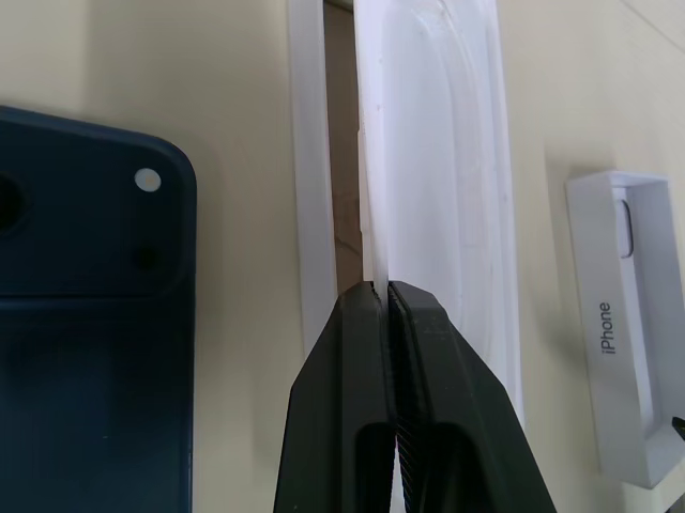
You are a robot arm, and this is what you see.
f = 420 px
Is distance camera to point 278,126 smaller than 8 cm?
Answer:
no
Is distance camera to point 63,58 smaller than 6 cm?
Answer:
no
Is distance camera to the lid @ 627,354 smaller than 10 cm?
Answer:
no
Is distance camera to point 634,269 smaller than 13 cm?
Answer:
no
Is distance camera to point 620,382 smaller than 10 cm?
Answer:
no
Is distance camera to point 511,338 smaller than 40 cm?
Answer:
yes
